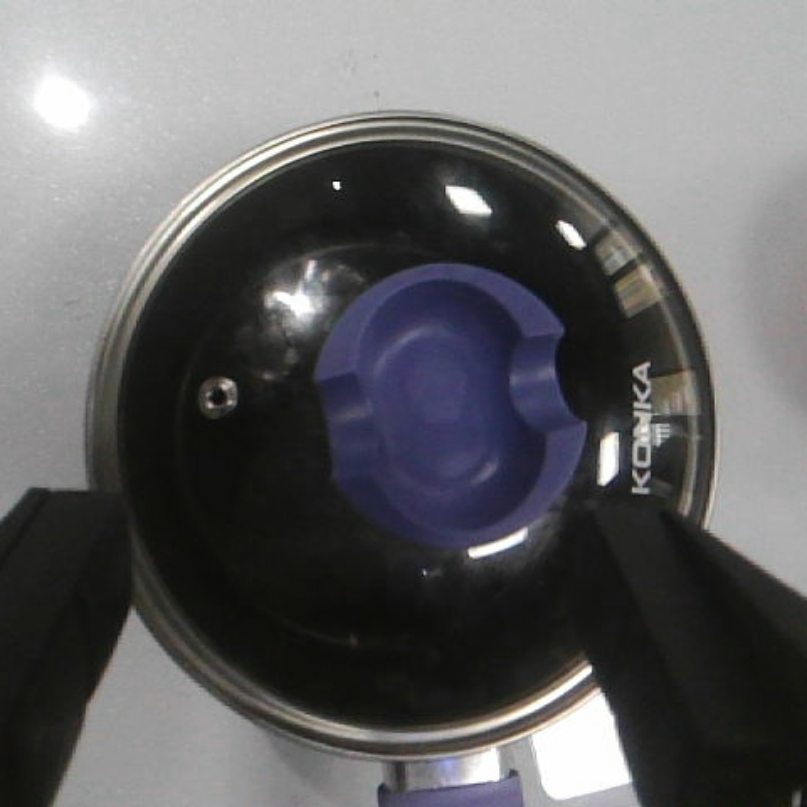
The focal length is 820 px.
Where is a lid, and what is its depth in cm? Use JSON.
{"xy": [399, 343], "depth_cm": 18.3}
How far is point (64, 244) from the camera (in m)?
0.310
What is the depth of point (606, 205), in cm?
23.2
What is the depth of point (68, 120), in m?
0.317
